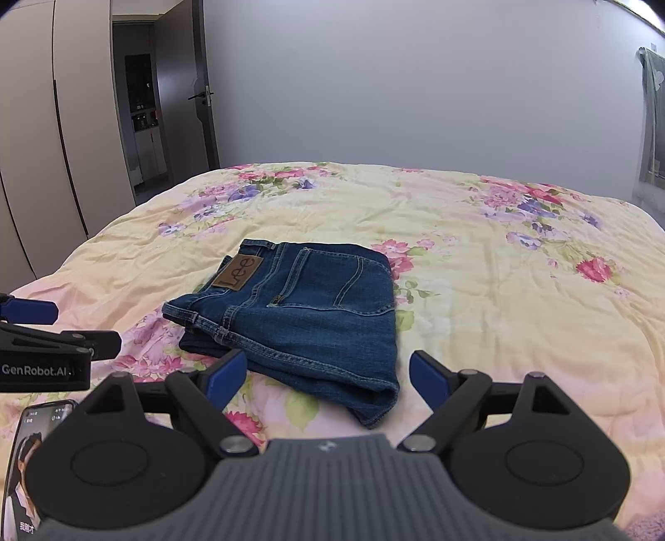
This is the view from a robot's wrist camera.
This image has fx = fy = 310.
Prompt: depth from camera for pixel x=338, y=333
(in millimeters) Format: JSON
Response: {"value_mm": 345}

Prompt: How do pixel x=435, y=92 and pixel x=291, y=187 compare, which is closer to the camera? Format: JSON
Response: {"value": "pixel x=291, y=187"}

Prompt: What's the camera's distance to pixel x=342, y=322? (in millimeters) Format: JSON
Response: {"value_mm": 353}

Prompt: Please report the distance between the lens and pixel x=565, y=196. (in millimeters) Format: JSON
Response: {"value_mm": 771}

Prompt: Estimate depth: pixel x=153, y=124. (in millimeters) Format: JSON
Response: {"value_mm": 3862}

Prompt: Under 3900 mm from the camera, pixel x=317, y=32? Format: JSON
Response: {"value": true}

